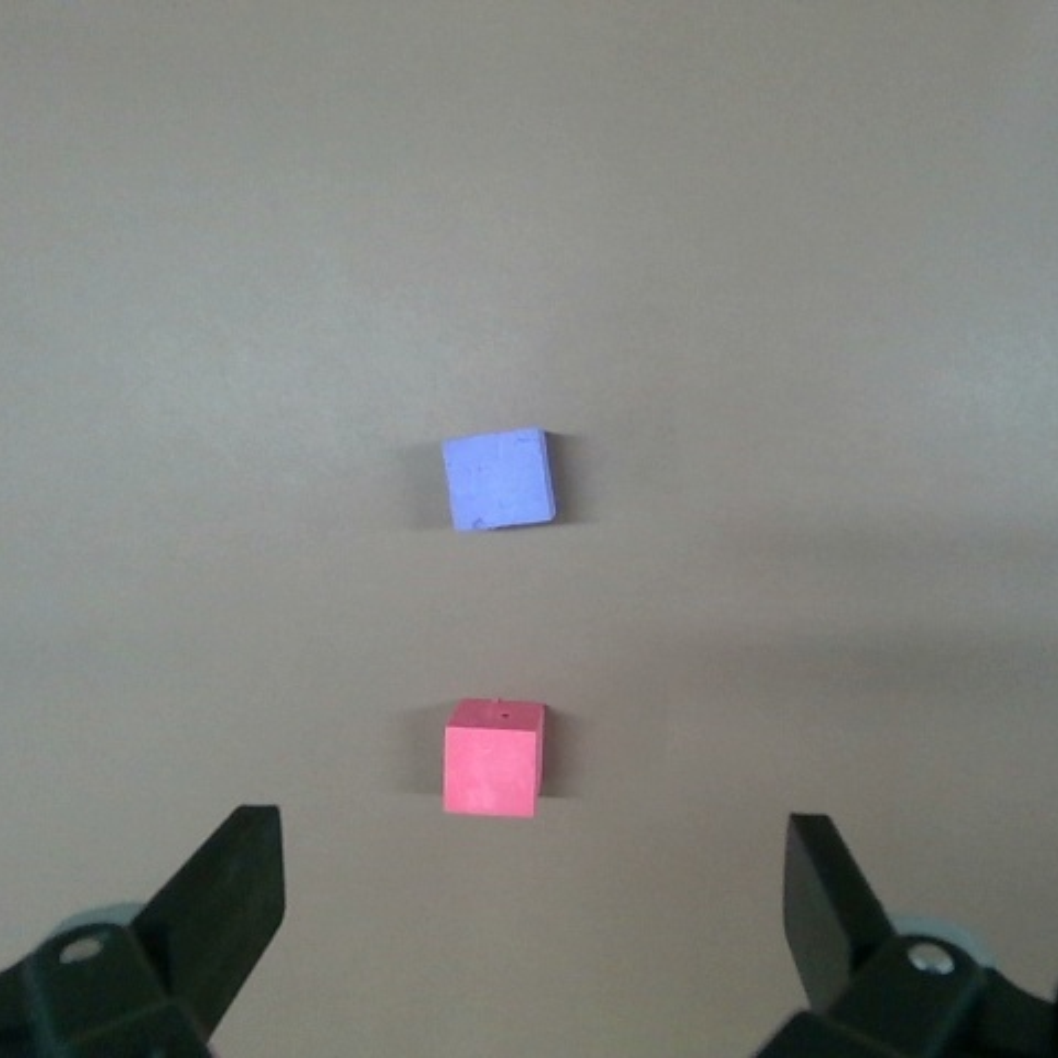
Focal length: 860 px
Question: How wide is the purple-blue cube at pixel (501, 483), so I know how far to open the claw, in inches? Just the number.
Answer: 2.5

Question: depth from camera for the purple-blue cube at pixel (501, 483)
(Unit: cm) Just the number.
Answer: 53.6

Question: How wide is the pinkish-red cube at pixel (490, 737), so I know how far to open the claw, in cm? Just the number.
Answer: 6.3

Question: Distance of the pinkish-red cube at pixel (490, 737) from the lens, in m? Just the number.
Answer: 0.554

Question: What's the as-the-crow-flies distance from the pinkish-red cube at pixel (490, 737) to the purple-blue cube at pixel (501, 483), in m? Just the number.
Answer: 0.164

